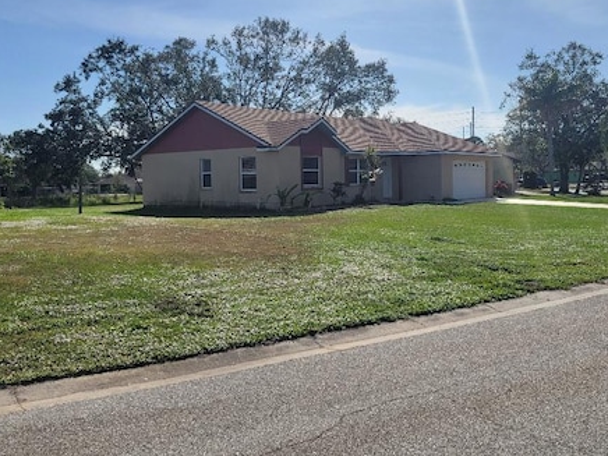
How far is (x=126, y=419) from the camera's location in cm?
475

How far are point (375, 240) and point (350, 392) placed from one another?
9.01 metres

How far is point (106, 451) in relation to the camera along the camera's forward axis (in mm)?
4215

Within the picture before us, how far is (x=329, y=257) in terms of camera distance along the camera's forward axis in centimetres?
1159

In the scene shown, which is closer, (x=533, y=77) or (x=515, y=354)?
(x=515, y=354)

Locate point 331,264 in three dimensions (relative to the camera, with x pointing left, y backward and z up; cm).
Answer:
(-46, -1091, -61)

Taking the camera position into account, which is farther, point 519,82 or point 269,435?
point 519,82

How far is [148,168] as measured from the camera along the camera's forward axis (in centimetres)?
2997

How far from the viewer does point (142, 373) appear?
5.87 meters

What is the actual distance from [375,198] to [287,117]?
5618 millimetres

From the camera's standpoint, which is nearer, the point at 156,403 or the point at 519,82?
the point at 156,403

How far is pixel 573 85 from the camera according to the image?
48.7 metres

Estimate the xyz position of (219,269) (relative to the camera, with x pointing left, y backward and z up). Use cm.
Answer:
(131, -1002, -64)

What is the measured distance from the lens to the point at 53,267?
9695 mm

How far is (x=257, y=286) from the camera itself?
9056mm

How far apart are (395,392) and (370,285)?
13.7ft

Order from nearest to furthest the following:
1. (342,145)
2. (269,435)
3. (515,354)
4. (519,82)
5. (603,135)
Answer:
(269,435), (515,354), (342,145), (603,135), (519,82)

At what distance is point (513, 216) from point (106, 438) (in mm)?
19366

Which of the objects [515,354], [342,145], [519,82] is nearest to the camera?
[515,354]

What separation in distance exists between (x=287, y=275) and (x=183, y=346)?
3.57 meters

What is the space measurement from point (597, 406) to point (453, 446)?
1.41m

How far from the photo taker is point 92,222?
1895 cm

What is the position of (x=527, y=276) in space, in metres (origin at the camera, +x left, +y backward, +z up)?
(-3.61, -10.28, -0.78)
